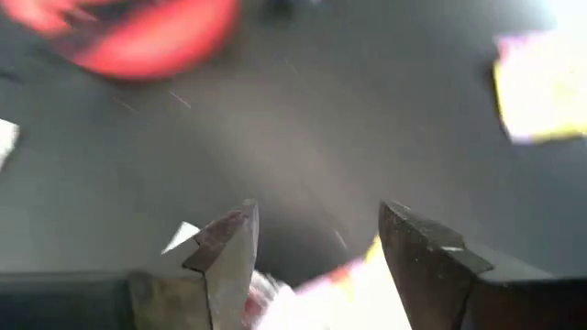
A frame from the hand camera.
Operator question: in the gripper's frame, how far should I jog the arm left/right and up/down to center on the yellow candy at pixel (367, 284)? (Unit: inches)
right by 1.5 in, then down by 3.3 in
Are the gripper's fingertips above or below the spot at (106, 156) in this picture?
below
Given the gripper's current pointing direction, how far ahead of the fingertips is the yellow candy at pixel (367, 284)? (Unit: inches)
2.2 in
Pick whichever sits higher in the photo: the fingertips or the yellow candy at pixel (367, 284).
the fingertips
